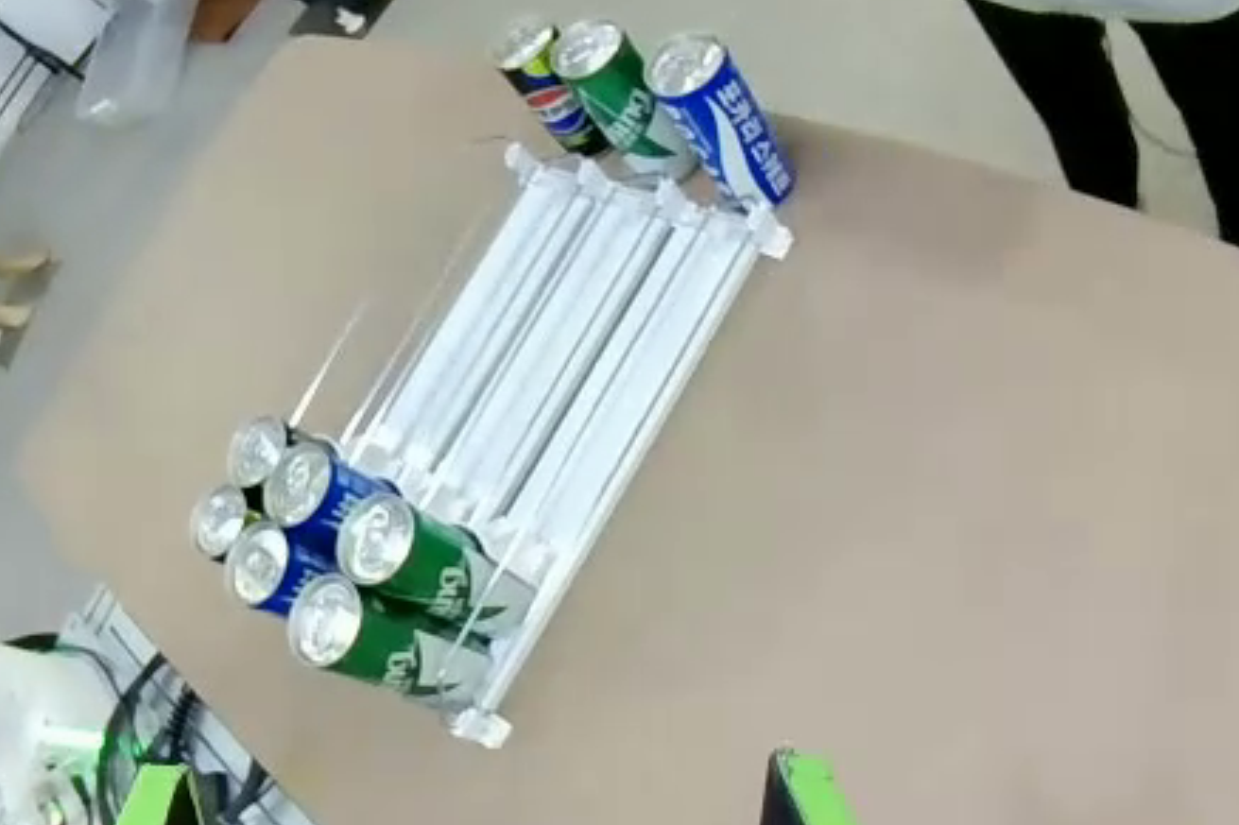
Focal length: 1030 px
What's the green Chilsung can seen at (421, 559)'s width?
Roughly 5.1 cm

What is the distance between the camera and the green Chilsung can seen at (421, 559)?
Roughly 55.1 cm

